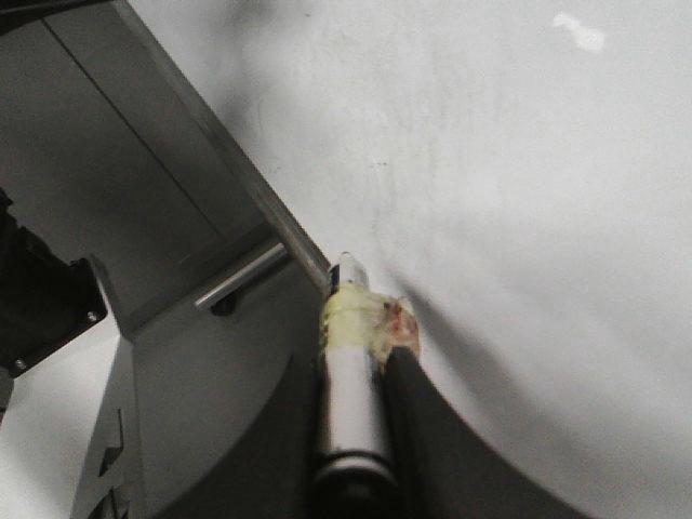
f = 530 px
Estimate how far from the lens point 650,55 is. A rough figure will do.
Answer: Roughly 6 in.
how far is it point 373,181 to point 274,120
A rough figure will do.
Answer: Roughly 4 in.
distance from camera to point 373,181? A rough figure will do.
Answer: Roughly 11 in.
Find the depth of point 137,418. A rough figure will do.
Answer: Roughly 20 in.
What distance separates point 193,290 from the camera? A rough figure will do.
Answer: Roughly 58 in.
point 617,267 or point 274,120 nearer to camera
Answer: Point 617,267.
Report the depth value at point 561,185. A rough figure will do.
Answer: Roughly 8 in.
